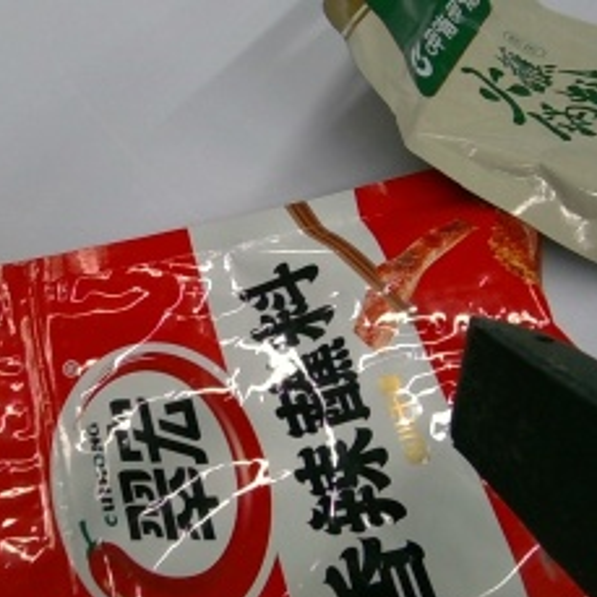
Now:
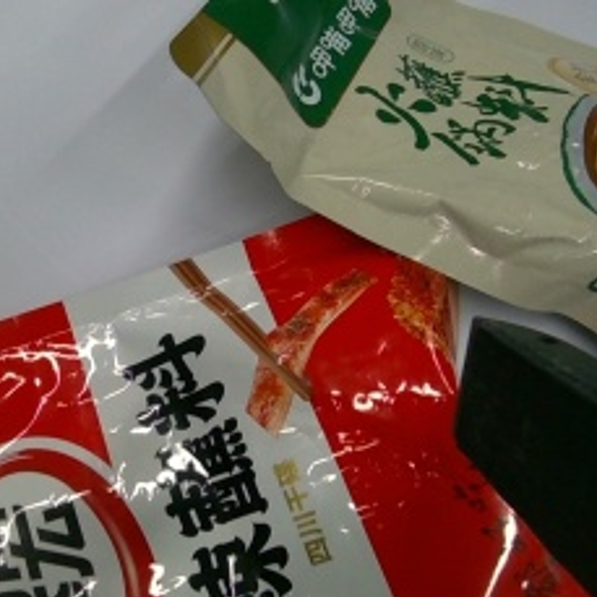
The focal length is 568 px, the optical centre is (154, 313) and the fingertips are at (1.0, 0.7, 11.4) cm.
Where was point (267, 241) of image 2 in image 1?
[376, 191]
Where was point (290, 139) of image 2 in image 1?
[409, 101]
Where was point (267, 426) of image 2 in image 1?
[373, 345]
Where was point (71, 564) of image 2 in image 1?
[188, 452]
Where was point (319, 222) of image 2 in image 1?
[427, 177]
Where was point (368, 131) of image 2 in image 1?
[472, 105]
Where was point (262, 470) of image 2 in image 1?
[365, 383]
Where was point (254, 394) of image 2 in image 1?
[362, 318]
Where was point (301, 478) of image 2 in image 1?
[401, 390]
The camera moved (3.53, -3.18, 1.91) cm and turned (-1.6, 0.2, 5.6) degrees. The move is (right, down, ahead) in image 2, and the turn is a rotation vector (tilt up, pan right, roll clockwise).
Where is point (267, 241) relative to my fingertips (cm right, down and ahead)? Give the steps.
Same point in image 1: (376, 191)
Lens distortion: small
Corrected for the turn = (376, 191) rotated by (1.6, -0.2, -5.6) degrees = (361, 153)
Shift in x = 361 - 267 = 94 px
Pixels from centre = 361 - 154 = 207 px
Depth = (focal length · move right - pixels from centre · move ahead) / shift = (568 · 3.53 - 207 · 1.91) / 94 = (2005.04 - 395.37) / 94 = 1609.67 / 94 = 17.1 cm
Right of the camera = (x - centre x) · depth / focal length = (267 - 154) · 17.1 / 568 = 3.4 cm
Down from the camera = (y - centre y) · depth / focal length = (241 - 313) · 17.1 / 568 = -2.2 cm
From the fingertips = (right, down, depth) - fingertips = (3.4, -2.2, 17.1) - (1.0, 0.7, 11.4) = (2.4, -2.9, 5.7) cm
Between the fingers? no
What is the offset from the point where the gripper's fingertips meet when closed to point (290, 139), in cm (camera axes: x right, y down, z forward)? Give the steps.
Same point in image 1: (409, 101)
Lens distortion: small
Corrected for the turn = (409, 101) rotated by (1.6, -0.2, -5.6) degrees = (387, 59)
Shift in x = 387 - 290 = 97 px
Pixels from centre = 387 - 154 = 233 px
Depth = (focal length · move right - pixels from centre · move ahead) / shift = (568 · 3.53 - 233 · 1.91) / 97 = (2005.04 - 445.03) / 97 = 1560.01 / 97 = 16.1 cm
Right of the camera = (x - centre x) · depth / focal length = (290 - 154) · 16.1 / 568 = 3.9 cm
Down from the camera = (y - centre y) · depth / focal length = (139 - 313) · 16.1 / 568 = -4.9 cm
From the fingertips = (right, down, depth) - fingertips = (3.9, -4.9, 16.1) - (1.0, 0.7, 11.4) = (2.9, -5.6, 4.7) cm
Between the fingers? no
